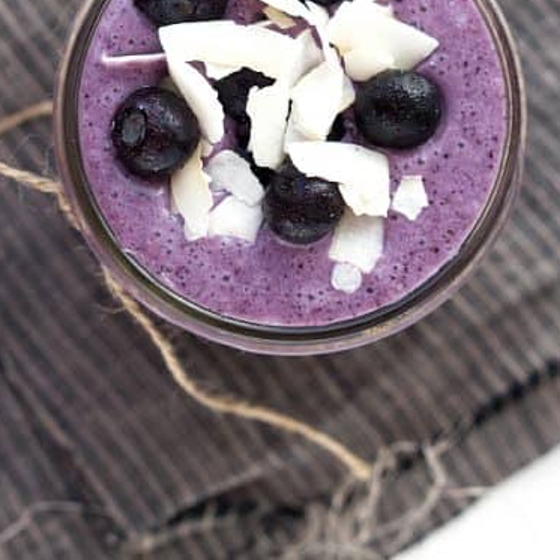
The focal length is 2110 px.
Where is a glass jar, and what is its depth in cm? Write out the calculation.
Pixel: (280, 334)
Opposite edges: (59, 158), (523, 149)
Span in pixels = √((523 - 59)² + (158 - 149)²) = 464 px
Actual span ≈ 7.9 cm
Distance = focal length × actual span / span in pixels = 2110 × 7.9 / 464 = 35.9 cm
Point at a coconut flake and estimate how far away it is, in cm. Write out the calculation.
Pixel: (231, 45)
Opposite edges: (159, 35), (299, 54)
Span in pixels = √((299 - 159)² + (54 - 35)²) = 141 px
Actual span ≈ 2.3 cm
Distance = focal length × actual span / span in pixels = 2110 × 2.3 / 141 = 34.4 cm
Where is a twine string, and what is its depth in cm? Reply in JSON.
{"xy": [234, 407], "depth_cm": 40.8}
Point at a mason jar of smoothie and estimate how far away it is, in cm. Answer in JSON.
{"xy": [290, 117], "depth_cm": 34.4}
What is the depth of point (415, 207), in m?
0.35
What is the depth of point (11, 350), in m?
0.41
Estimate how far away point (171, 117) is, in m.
0.34
